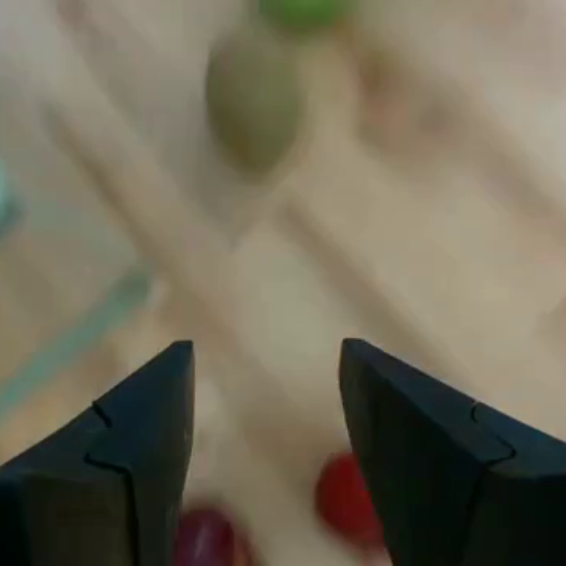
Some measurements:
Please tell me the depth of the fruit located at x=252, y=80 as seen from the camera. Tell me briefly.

Close to 9.9 in.

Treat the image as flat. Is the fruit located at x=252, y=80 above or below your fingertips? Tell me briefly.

The fruit located at x=252, y=80 appears above the fingertips in the image.

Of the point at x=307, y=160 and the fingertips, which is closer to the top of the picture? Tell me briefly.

The point at x=307, y=160 is nearer the top of the picture than the fingertips.

